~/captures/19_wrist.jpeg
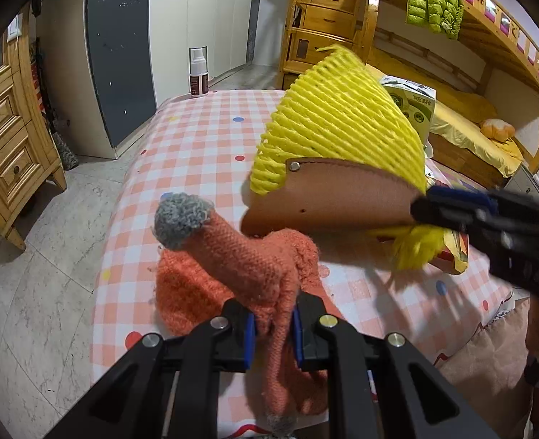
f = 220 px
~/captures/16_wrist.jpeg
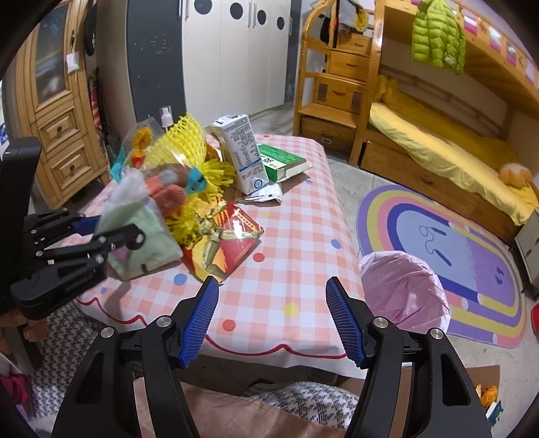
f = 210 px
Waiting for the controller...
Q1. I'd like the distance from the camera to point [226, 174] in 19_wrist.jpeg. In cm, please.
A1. 20.0 centimetres

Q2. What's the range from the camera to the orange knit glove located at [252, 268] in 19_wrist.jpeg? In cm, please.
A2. 7.6 centimetres

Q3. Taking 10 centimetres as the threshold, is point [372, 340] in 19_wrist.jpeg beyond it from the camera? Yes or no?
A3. no

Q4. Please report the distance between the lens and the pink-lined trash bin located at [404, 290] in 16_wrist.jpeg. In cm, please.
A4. 43.8 centimetres

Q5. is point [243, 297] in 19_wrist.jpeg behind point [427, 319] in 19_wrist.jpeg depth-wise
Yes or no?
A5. no

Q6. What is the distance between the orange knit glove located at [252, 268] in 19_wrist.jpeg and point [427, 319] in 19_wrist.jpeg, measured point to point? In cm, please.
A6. 14.7 centimetres

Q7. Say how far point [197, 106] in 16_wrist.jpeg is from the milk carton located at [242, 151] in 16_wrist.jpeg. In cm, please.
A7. 130.4 centimetres

